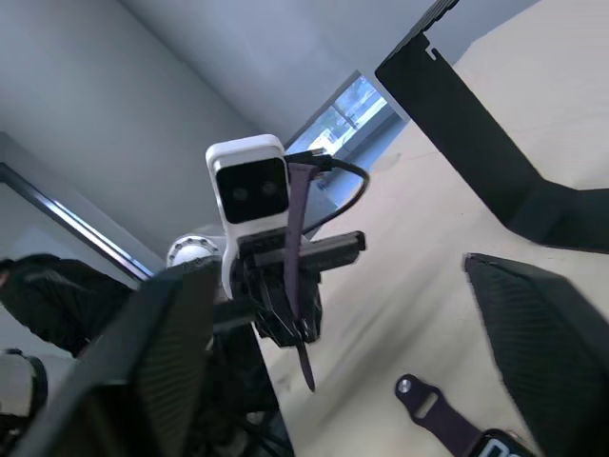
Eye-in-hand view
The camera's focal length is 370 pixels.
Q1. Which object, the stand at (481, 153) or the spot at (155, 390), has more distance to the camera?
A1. Farther: the stand at (481, 153)

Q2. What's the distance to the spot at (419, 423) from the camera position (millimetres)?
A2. The camera is 244 mm from the spot at (419, 423).

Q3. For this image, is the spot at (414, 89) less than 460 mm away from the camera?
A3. yes

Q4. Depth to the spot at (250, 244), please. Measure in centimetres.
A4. The depth is 22.3 cm.

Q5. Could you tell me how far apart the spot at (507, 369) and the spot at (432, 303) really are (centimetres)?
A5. Best guess: 25.1 cm.

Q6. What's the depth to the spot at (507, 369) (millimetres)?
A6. Depth: 84 mm.

